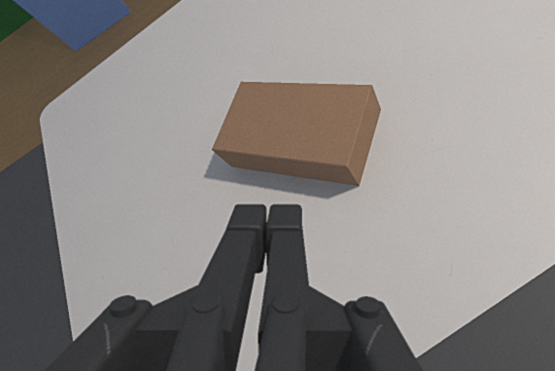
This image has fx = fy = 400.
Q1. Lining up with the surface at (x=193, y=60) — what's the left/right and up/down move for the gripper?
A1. 10.2 cm left, 3.0 cm up

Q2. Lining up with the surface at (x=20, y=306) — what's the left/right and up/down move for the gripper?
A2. 24.1 cm left, 17.3 cm down

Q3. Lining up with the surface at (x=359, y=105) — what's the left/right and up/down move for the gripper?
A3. 4.9 cm right, 1.0 cm up

